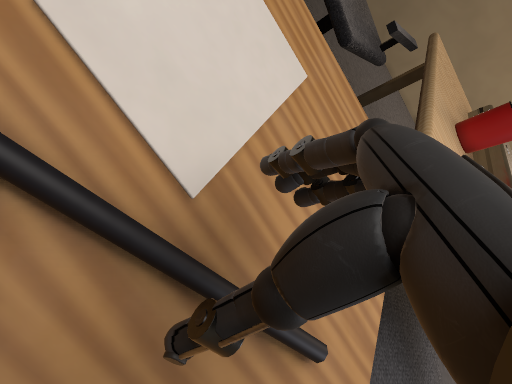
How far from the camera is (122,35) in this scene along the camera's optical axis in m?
0.211

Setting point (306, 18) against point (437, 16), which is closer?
point (306, 18)

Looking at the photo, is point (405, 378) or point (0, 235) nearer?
point (0, 235)

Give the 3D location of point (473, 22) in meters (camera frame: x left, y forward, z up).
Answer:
(-2.220, 3.439, 1.730)

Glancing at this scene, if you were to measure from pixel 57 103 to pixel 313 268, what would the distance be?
0.160 meters

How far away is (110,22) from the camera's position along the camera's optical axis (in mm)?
208

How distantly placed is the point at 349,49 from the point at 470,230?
1.636 meters

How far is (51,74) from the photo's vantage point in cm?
17.4

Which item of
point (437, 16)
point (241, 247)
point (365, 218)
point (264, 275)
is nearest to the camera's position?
point (365, 218)

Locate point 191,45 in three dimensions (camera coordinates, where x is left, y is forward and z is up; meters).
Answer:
(0.049, 0.258, 0.112)

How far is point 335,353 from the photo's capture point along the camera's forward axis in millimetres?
284

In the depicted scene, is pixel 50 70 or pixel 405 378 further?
pixel 405 378

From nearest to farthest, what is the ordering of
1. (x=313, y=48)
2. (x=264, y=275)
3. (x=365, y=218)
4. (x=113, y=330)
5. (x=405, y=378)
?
(x=365, y=218) < (x=264, y=275) < (x=113, y=330) < (x=313, y=48) < (x=405, y=378)

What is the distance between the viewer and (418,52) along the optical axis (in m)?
3.786

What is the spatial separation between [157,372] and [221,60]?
0.230 meters

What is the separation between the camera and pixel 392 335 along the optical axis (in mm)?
2126

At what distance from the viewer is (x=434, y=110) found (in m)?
1.019

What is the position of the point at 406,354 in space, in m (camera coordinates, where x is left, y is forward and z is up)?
(-0.980, 2.194, -1.058)

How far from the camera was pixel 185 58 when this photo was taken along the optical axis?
248 millimetres

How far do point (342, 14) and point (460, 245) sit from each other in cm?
163.6

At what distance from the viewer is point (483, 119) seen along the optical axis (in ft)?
3.800

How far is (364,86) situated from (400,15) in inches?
46.42

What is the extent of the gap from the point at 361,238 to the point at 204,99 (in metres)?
0.201
